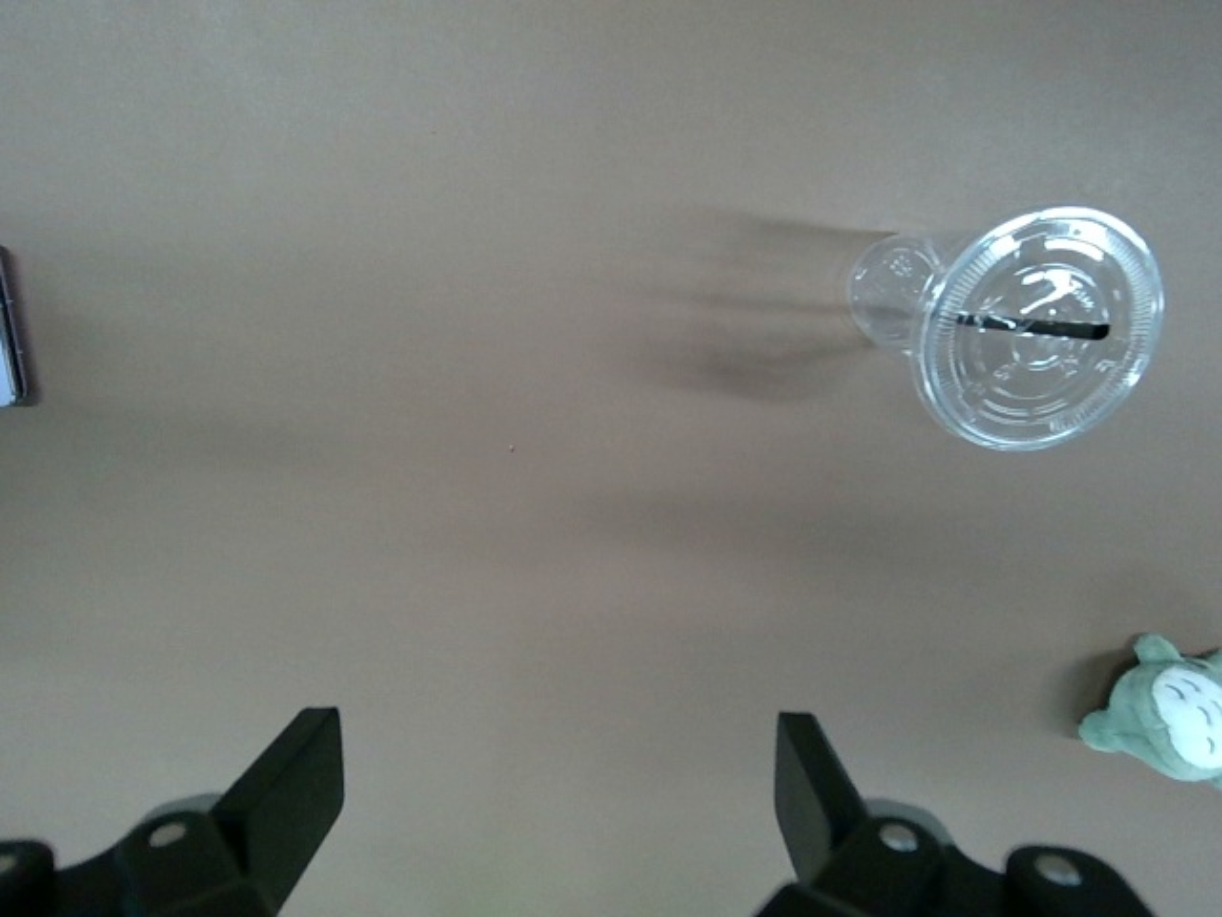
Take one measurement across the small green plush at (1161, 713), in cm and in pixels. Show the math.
Actual span ≈ 8.0 cm
Opposite edges: (1148, 765), (1177, 653)
Span in pixels = √((1177 − 1148)² + (765 − 653)²) = 116 px
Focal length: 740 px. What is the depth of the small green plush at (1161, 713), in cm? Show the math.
Distance from the camera = focal length × actual span / span in pixels = 740 × 8.0 / 116 = 51.0 cm
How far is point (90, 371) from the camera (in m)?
0.42
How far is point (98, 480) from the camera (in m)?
0.44
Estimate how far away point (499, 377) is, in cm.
43.0
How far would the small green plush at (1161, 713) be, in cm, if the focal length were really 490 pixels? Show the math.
Distance from the camera = focal length × actual span / span in pixels = 490 × 8.0 / 116 = 33.8 cm
